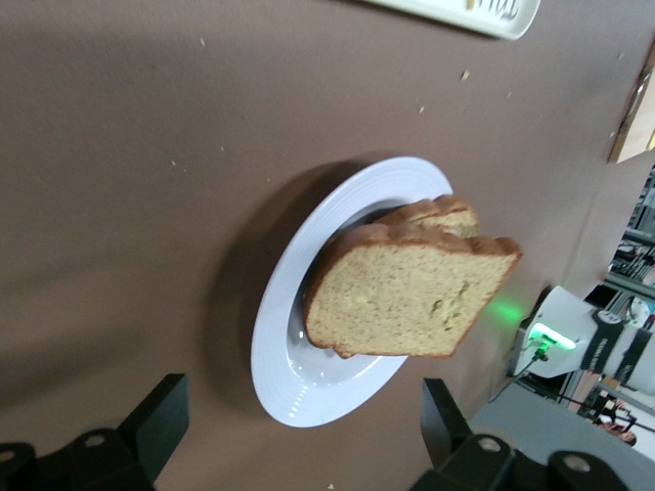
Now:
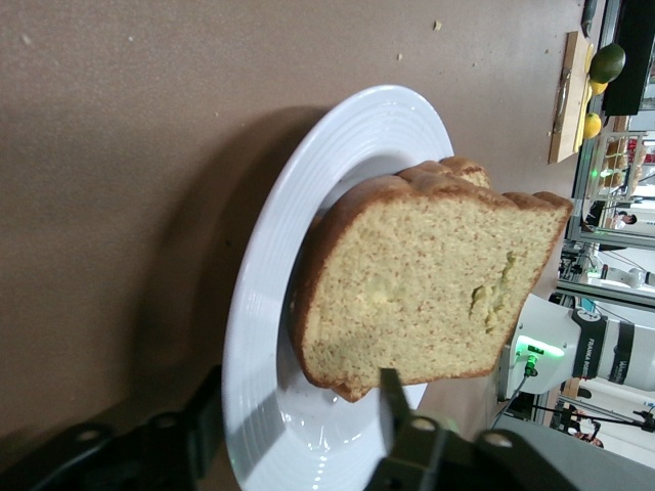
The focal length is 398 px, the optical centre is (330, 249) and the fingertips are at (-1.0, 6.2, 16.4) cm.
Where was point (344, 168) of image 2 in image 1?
[353, 211]
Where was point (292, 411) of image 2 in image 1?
[298, 358]
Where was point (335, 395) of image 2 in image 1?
[334, 352]
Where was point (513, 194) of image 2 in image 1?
[475, 240]
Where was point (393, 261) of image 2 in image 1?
[371, 280]
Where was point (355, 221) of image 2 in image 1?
[345, 256]
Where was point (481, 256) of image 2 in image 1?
[440, 281]
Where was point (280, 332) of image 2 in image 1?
[294, 311]
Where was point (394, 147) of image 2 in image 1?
[396, 194]
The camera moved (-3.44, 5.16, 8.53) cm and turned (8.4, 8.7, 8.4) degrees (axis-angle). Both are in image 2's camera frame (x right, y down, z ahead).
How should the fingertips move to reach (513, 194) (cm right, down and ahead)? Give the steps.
Same point in image 1: (475, 240)
Lens distortion: small
With the camera's turn undone = (475, 240) rotated by (-8.4, -8.7, -8.4) degrees = (412, 282)
Parallax in x = 412 - 513 = -101 px
Pixels from centre = 412 - 330 = 82 px
Depth = (focal length · move right - pixels from centre · move ahead) / parallax = (398 · (-3.44) - 82 · 8.53) / (-101) = (-1369.12 - 699.46) / (-101) = -2068.58 / (-101) = 20.5 cm
Right of the camera = (x - centre x) · depth / focal length = (513 - 330) · 20.5 / 398 = 9.4 cm
Down from the camera = (y - centre y) · depth / focal length = (194 - 249) · 20.5 / 398 = -2.8 cm
Offset = (right, down, depth) - fingertips = (9.4, -2.8, 20.5) - (-1.0, 6.2, 16.4) = (10.4, -9.0, 4.1) cm
Between the fingers? no
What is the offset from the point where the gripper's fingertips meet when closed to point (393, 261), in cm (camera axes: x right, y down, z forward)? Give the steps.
Same point in image 1: (371, 280)
Lens distortion: small
With the camera's turn undone = (371, 280) rotated by (-8.4, -8.7, -8.4) degrees = (319, 337)
Parallax in y = 337 - 261 = 76 px
Pixels from centre = 337 - 249 = 88 px
Depth = (focal length · move down - pixels from centre · move ahead) / parallax = (398 · 5.16 - 88 · 8.53) / 76 = (2053.68 - 750.64) / 76 = 1303.04 / 76 = 17.1 cm
Right of the camera = (x - centre x) · depth / focal length = (393 - 330) · 17.1 / 398 = 2.7 cm
Down from the camera = (y - centre y) · depth / focal length = (261 - 249) · 17.1 / 398 = 0.5 cm
Offset = (right, down, depth) - fingertips = (2.7, 0.5, 17.1) - (-1.0, 6.2, 16.4) = (3.7, -5.7, 0.7) cm
Between the fingers? no
